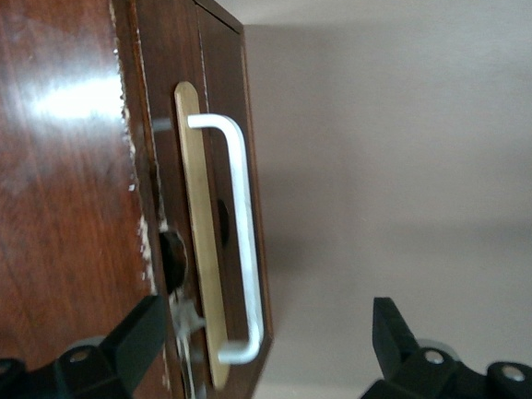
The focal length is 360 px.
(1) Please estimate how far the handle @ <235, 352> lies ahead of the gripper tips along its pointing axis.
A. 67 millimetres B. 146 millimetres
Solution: A
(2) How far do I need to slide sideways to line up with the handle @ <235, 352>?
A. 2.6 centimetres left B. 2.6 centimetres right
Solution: A
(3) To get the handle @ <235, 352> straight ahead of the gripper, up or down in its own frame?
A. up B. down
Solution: B
